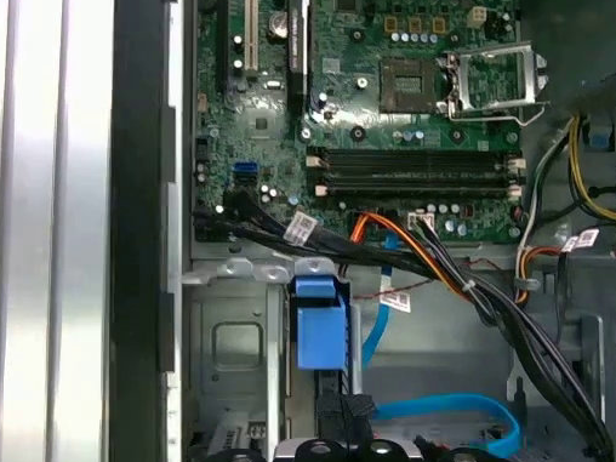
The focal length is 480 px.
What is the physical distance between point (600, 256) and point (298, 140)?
8.16 inches

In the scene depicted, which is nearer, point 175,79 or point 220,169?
point 175,79

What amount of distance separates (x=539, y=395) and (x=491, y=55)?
0.24m

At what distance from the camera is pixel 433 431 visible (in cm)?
36.7

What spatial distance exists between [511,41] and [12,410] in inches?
18.23

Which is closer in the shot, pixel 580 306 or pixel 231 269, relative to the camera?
pixel 231 269

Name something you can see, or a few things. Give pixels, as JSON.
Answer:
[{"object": "blue flat cable", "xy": [448, 401]}]

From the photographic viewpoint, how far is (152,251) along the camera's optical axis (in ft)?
0.62

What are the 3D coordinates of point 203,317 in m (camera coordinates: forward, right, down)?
(0.357, -0.077, 0.064)

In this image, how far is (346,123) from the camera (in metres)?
0.36

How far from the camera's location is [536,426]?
1.129 feet

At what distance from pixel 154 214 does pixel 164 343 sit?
2.04 inches

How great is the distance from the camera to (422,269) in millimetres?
304

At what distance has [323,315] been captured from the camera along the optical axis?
209mm

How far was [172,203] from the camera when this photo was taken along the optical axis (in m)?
0.20

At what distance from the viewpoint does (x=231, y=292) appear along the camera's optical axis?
0.36 meters

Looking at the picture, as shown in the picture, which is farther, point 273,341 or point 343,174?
point 343,174

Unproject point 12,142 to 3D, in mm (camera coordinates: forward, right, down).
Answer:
(360, -222, -67)
